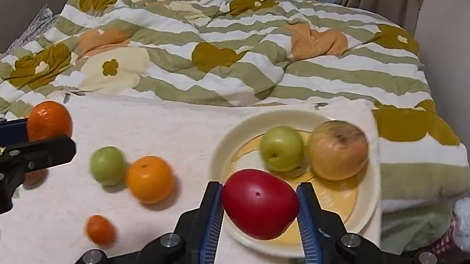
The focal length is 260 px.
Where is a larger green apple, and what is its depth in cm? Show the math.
Location: (282, 146)
Edges: (272, 128), (292, 169)
Size in the image = √((292 − 272)² + (169 − 128)²) = 46 px
Real size ≈ 5.3 cm
Depth = focal length × real size ÷ size in the image = 260 × 5.3 ÷ 46 = 30.0 cm
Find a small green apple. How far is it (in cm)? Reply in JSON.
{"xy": [108, 163], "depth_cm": 28.6}
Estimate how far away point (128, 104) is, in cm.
42.3
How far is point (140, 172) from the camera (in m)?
0.273
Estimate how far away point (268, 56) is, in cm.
75.4
